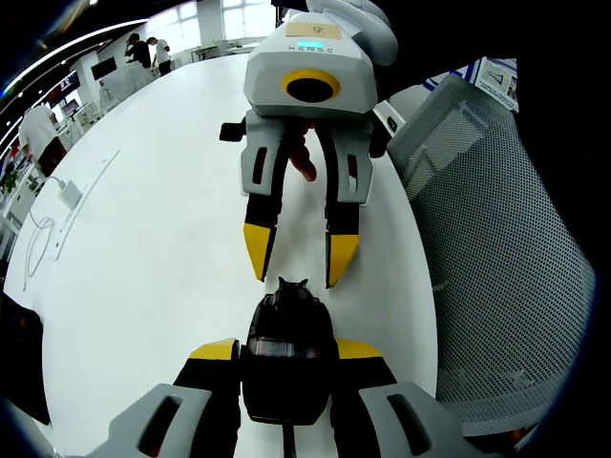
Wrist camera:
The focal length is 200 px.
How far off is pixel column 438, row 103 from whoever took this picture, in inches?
The camera is separated from pixel column 438, row 103 by 8.2 in.
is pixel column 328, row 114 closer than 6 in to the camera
Yes
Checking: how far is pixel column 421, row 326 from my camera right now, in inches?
The z-distance from the camera to pixel column 421, row 326 is 6.3 in.
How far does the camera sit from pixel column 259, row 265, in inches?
Seen from the camera, pixel column 259, row 265 lies at a depth of 6.2 in.
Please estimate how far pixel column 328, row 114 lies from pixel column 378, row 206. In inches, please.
From pixel column 328, row 114 to pixel column 378, row 206 it is 5.9 in.
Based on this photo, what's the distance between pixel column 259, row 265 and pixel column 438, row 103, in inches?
From pixel column 259, row 265 to pixel column 438, row 103 it is 14.3 in.
